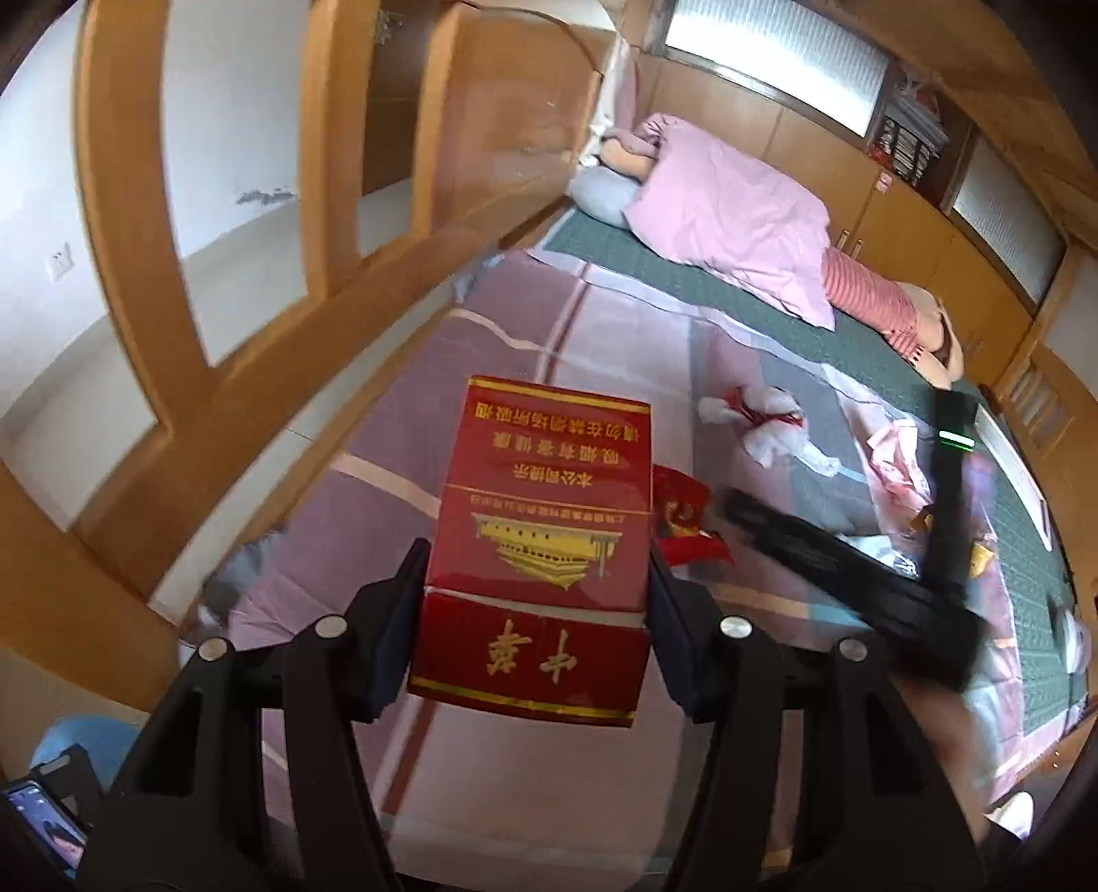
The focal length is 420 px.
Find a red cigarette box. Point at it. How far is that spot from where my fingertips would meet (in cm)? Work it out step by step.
Where the fingertips would meet: pixel (530, 550), depth ≈ 13.1 cm
Red cigarette box: pixel (532, 624), depth ≈ 9.4 cm
Forward = object depth - fingertip depth = 9.4 - 13.1 = -3.7 cm
Right of the fingertips ≈ 0.0 cm
Down from the fingertips ≈ 0.9 cm
Total distance = √(forward² + right² + down²) = √((-3.7)² + 0.0² + 0.9²) = 3.8 cm
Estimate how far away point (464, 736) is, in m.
0.183
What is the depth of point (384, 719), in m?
0.179
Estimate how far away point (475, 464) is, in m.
0.111
